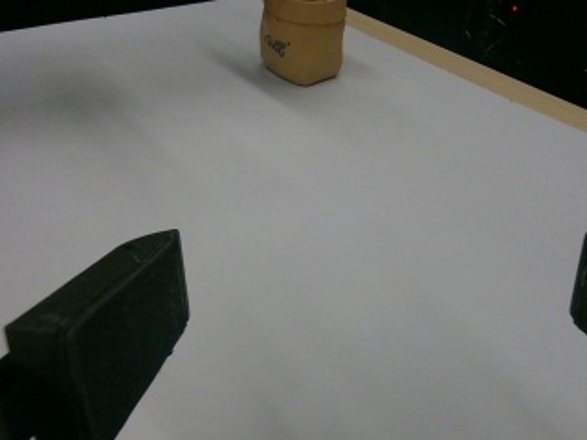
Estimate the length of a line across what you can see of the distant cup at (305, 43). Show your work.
True size ≈ 7.6 cm
Edges: (261, 43), (342, 43)
Size in pixels = 342 - 261 = 81 px
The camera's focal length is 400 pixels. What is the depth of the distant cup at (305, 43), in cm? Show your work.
Depth = focal length * true size / size in pixels = 400 * 7.6 / 81 = 37.5 cm
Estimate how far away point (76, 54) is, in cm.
39.2
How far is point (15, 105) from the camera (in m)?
0.319
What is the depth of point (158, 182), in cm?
26.6
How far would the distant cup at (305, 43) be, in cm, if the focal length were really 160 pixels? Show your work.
Depth = focal length * true size / size in pixels = 160 * 7.6 / 81 = 15.0 cm
